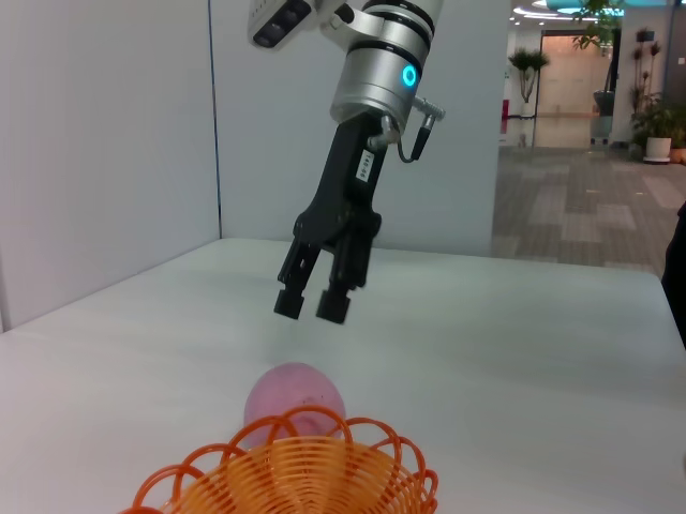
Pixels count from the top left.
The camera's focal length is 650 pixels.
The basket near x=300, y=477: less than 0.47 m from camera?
yes
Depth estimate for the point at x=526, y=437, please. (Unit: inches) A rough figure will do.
16 in, roughly.
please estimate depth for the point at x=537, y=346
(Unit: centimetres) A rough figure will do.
It's 55 cm away.
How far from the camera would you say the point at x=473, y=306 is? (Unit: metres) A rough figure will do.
The point at x=473, y=306 sits about 0.65 m away.
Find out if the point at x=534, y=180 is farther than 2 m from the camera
yes
